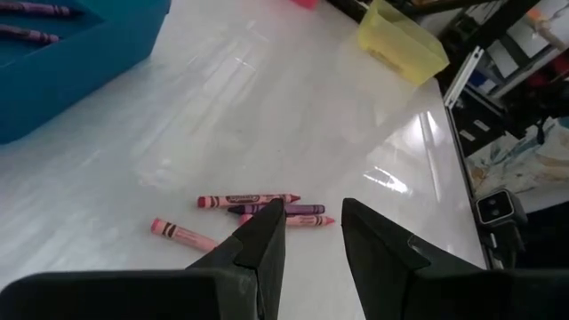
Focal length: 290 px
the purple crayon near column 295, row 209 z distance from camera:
0.253 m
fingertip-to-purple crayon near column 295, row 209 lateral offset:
0.003 m to the left
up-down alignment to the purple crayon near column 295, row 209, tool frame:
0.069 m down
